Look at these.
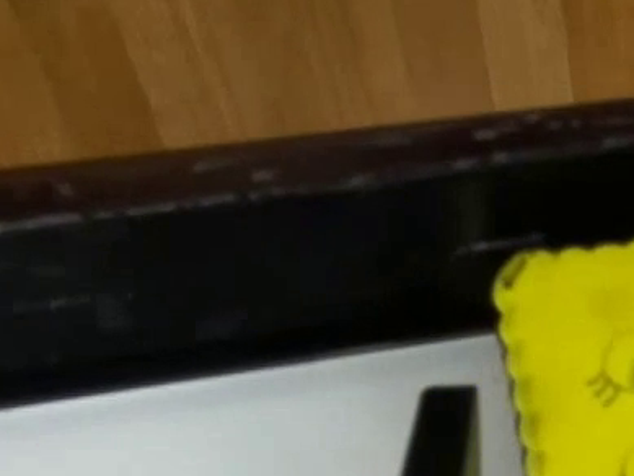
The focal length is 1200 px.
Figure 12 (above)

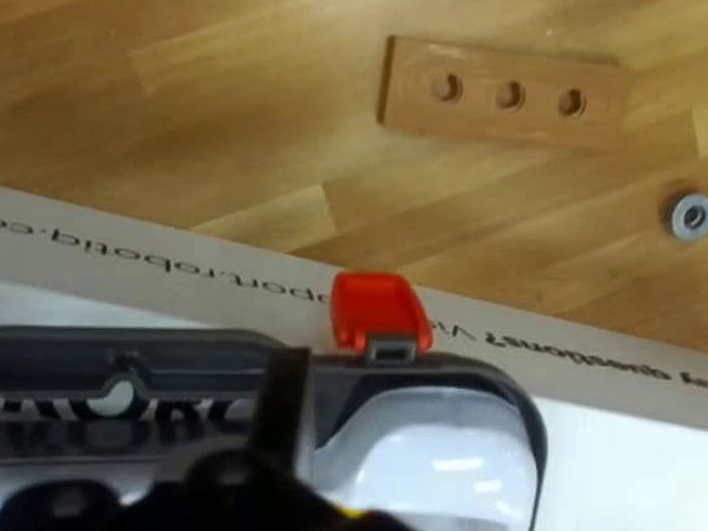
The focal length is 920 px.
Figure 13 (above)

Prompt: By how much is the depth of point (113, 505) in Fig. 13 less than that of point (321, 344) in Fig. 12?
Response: 8.2 centimeters

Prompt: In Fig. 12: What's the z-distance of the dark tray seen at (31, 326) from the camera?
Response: 18.9 centimeters

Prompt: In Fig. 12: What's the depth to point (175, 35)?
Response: 38.9 centimeters

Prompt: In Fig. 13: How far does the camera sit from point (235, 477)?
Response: 11.4 centimeters

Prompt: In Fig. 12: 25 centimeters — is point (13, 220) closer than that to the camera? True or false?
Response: true

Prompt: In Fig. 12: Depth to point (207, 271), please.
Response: 18.3 centimeters

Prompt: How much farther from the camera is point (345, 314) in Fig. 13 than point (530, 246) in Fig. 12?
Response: 14.1 centimeters

